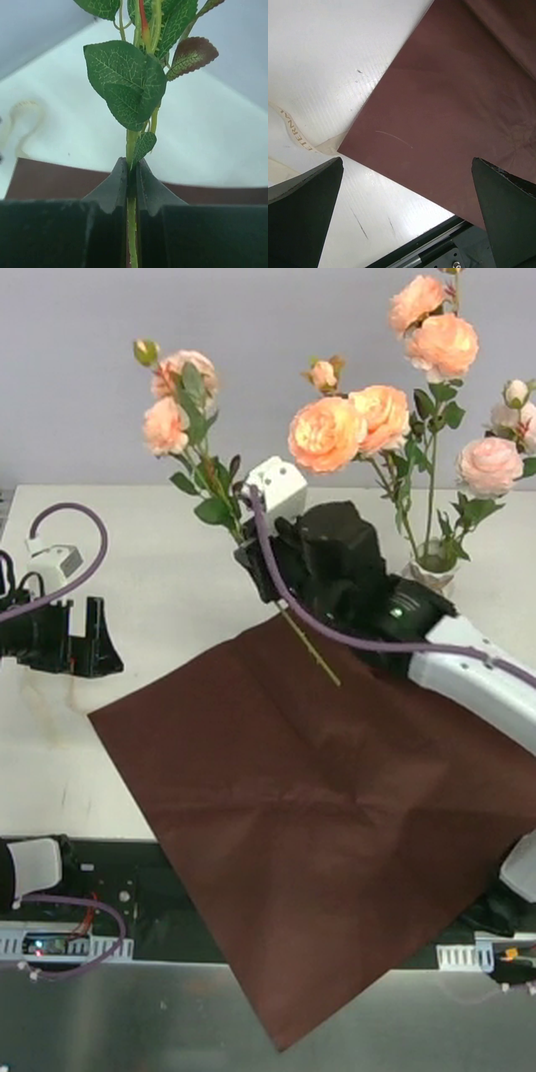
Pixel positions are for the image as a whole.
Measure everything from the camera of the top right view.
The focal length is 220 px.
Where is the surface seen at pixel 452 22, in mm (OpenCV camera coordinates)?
(72, -158, 307)

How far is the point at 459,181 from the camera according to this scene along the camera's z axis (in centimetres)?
36.1

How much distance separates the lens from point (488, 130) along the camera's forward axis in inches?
14.27

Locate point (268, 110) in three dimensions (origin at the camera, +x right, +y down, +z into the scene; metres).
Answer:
(-0.154, -0.027, 0.256)

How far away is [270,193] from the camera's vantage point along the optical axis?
0.285 feet

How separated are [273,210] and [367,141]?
224mm

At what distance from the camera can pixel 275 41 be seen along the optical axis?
0.246 meters

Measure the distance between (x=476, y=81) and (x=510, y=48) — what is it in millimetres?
79

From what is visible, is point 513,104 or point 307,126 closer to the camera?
point 307,126

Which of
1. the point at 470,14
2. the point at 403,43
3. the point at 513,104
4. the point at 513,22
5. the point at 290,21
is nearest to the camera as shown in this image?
the point at 290,21

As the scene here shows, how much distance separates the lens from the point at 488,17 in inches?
12.68

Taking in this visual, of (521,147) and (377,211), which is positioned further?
(521,147)

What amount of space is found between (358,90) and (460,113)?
0.159 metres

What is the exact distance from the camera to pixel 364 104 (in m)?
0.289

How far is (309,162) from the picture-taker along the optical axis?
28.0 centimetres

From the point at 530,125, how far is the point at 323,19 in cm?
37.1

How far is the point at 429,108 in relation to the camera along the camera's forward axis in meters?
0.320

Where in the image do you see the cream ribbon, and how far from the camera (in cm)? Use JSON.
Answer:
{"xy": [296, 134], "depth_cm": 26.9}
